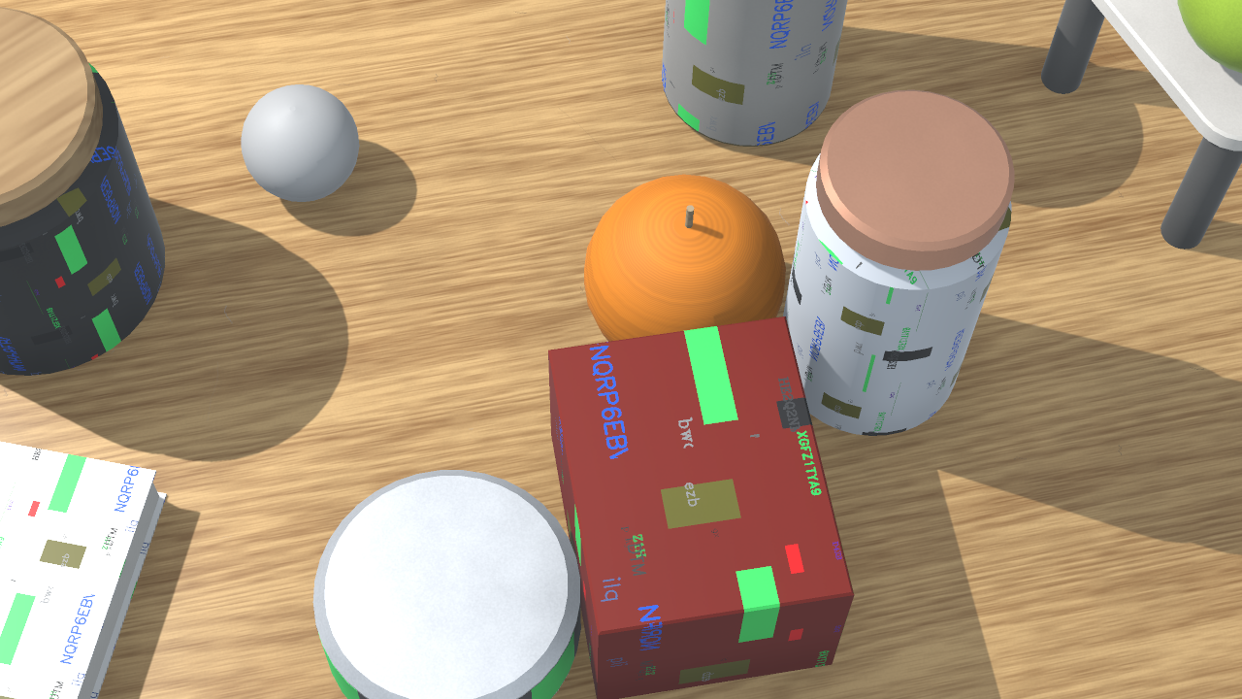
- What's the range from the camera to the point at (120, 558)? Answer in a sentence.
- The z-distance from the camera to the point at (120, 558) is 63.0 centimetres.
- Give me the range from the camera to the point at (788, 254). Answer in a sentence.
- From the lens, the point at (788, 254) is about 71.3 centimetres away.
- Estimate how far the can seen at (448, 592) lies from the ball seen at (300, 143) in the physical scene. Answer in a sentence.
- The can seen at (448, 592) lies at a distance from the ball seen at (300, 143) of about 18.0 centimetres.
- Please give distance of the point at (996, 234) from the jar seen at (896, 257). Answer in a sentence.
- The Euclidean distance from the point at (996, 234) to the jar seen at (896, 257) measures 3.8 centimetres.
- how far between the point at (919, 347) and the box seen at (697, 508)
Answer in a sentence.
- The 3D distance between the point at (919, 347) and the box seen at (697, 508) comes to 9.0 centimetres.
